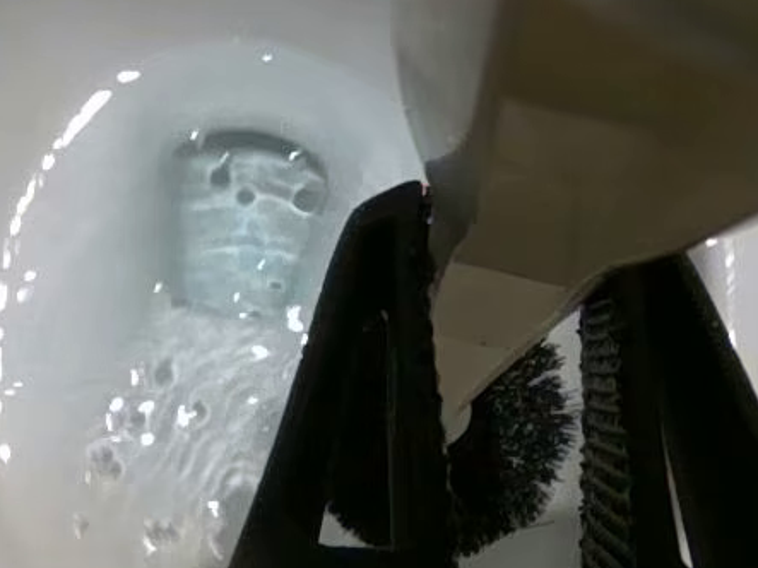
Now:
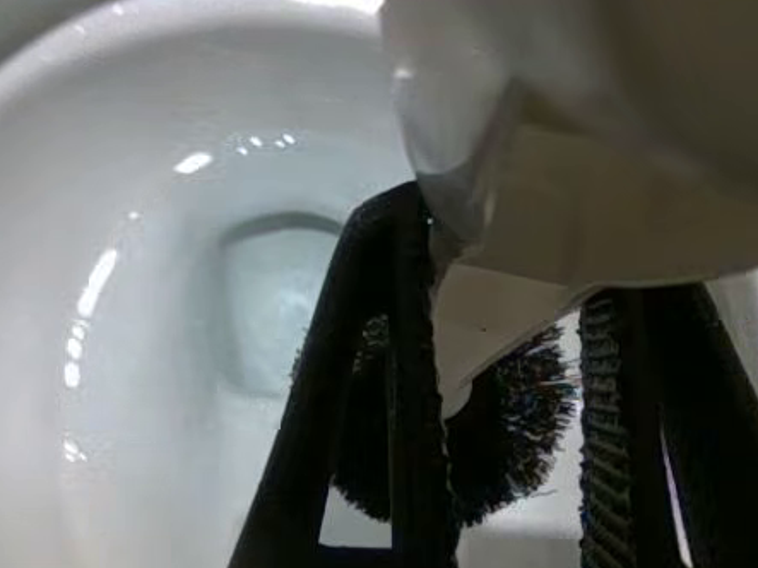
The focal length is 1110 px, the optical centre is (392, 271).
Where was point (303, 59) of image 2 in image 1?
out of view
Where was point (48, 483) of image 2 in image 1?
out of view
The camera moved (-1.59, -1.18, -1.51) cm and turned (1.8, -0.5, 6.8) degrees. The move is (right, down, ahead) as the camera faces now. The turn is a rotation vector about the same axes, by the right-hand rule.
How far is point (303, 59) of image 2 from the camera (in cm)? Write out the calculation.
Same point in image 1: out of view, so can't triangulate
Estimated depth ≈ 38.3 cm
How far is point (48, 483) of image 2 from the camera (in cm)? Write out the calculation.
Same point in image 1: out of view, so can't triangulate
Estimated depth ≈ 41.2 cm
